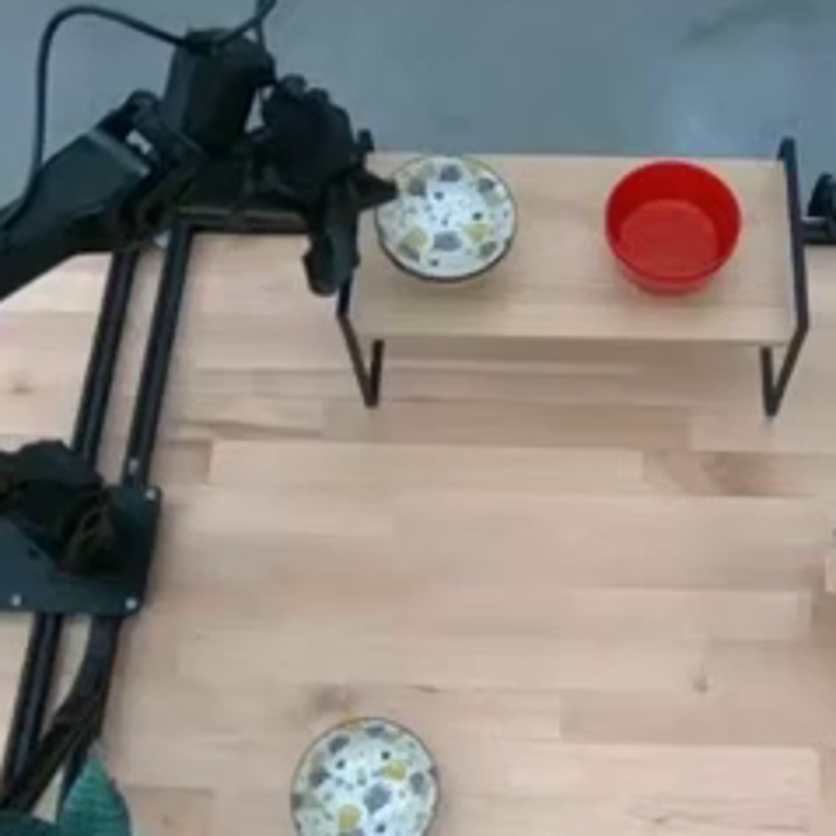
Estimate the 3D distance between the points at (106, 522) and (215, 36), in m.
0.43
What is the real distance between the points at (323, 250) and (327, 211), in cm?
4.1
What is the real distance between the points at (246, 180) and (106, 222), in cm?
12.1
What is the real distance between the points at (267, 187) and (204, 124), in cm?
7.3
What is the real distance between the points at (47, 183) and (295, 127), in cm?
18.5
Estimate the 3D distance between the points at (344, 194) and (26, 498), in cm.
35.1
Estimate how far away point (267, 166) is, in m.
0.85
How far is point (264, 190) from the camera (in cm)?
85.3
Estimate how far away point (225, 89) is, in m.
0.78
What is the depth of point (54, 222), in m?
0.73
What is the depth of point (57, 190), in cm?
74.6
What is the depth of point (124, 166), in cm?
75.9
